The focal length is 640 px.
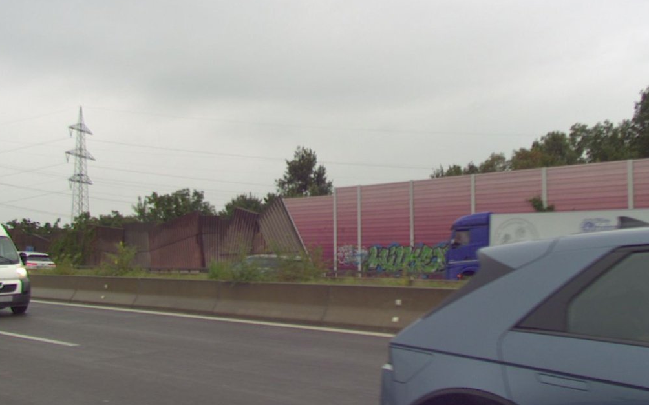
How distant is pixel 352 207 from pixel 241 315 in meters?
26.0

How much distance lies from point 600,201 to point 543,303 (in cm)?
2972

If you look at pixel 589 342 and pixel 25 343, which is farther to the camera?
pixel 25 343

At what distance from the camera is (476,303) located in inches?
153

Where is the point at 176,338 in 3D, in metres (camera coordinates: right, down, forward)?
(-2.62, 2.35, 11.27)

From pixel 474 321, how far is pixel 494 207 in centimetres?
3089

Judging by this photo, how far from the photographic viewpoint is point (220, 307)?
15.3 meters

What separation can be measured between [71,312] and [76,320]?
2.48 metres

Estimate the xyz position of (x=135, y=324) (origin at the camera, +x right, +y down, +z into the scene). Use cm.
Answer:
(-409, 257, 1380)

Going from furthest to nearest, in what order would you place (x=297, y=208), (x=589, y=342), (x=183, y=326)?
(x=297, y=208) > (x=183, y=326) > (x=589, y=342)

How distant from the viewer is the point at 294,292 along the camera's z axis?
13.9 meters

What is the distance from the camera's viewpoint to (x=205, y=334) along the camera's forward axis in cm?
1174

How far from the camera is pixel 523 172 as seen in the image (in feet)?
107

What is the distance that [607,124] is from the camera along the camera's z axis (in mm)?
64876

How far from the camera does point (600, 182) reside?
1182 inches

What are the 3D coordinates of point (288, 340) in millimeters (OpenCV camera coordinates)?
(-612, 2284, 10820)

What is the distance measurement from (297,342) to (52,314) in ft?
28.9

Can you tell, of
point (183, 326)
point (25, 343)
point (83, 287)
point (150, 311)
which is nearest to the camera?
point (25, 343)

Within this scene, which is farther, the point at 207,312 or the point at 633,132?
the point at 633,132

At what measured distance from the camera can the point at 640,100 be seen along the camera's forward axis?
2593 inches

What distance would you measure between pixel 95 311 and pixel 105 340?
21.0ft

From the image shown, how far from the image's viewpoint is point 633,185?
29011 millimetres

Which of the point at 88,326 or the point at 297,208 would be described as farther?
the point at 297,208
